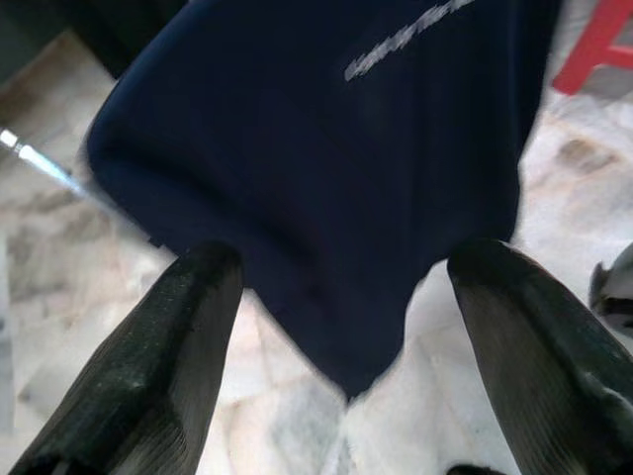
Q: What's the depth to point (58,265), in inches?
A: Approximately 40.5 inches
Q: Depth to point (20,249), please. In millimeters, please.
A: Approximately 1080 millimeters
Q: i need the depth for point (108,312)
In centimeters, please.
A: Approximately 93.9 centimeters
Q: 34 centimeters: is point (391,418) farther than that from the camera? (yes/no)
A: Yes
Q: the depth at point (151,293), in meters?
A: Approximately 0.072 meters
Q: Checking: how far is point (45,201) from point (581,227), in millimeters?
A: Approximately 1382 millimeters
